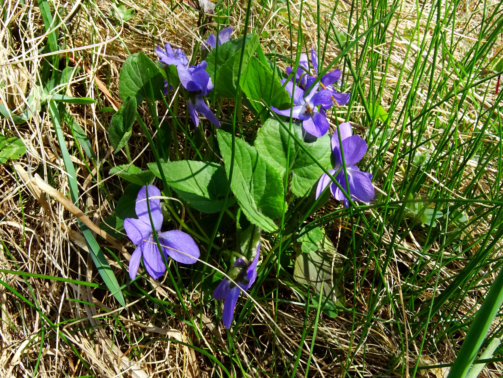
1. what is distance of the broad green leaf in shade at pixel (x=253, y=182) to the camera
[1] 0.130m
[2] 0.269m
1
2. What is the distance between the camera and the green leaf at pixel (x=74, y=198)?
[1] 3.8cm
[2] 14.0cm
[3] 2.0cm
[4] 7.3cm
2
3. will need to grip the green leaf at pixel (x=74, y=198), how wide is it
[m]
0.004m
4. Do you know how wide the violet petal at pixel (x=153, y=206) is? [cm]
0.6cm
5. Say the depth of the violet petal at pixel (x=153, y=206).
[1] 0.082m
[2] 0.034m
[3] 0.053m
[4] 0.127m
4
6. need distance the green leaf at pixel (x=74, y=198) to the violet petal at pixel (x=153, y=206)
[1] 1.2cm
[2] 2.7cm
2
